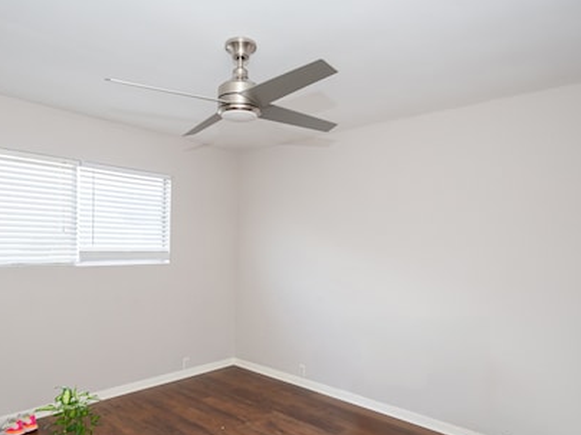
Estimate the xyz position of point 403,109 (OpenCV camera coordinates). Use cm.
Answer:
(93, -89, 351)

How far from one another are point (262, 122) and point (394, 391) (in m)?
2.77

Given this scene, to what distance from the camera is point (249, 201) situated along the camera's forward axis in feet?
16.2

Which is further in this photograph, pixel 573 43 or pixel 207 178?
pixel 207 178

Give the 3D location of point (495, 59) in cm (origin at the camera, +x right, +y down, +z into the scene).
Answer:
(122, -95, 259)

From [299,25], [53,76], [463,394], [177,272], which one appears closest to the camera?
[299,25]

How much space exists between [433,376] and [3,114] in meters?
4.15

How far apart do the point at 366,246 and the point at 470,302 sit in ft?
3.40

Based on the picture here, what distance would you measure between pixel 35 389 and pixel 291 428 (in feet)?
7.24

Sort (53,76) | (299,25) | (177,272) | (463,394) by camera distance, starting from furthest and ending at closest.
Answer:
(177,272) → (463,394) → (53,76) → (299,25)

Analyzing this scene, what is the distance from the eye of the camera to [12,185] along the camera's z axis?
124 inches

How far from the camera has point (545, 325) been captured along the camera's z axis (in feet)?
9.73

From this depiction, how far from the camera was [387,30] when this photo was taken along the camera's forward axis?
7.35ft

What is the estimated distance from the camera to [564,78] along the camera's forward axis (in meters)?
2.87

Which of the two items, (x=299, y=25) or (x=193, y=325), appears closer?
(x=299, y=25)

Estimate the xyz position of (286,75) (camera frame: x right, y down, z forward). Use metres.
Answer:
(-0.02, -0.62, 1.80)

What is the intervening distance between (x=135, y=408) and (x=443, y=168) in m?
3.45

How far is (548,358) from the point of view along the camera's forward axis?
294 centimetres

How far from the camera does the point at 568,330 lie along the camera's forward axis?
114 inches

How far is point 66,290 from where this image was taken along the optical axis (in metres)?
3.44

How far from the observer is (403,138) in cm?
375

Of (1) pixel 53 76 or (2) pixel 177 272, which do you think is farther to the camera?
(2) pixel 177 272

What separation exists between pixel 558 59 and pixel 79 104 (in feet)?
11.3
